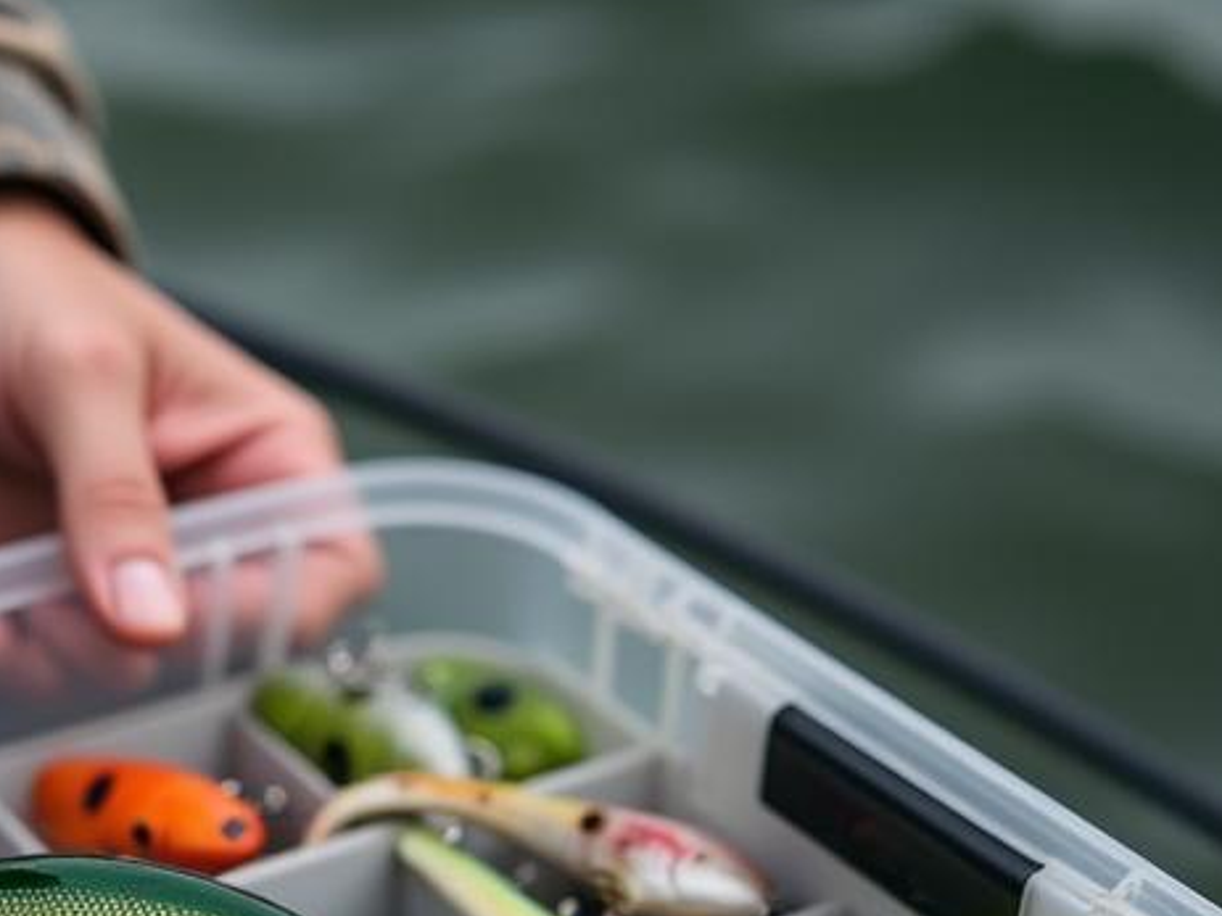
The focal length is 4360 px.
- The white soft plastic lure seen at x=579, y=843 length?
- around 8.5 centimetres
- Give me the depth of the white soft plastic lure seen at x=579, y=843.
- around 86.6 centimetres
